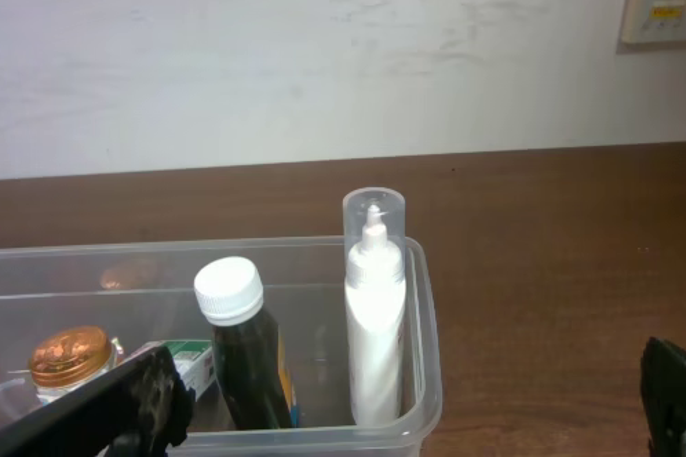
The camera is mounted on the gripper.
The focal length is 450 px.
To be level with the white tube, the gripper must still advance 10 cm.
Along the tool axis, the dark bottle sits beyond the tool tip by 9 cm.
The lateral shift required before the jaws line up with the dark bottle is 7 cm left.
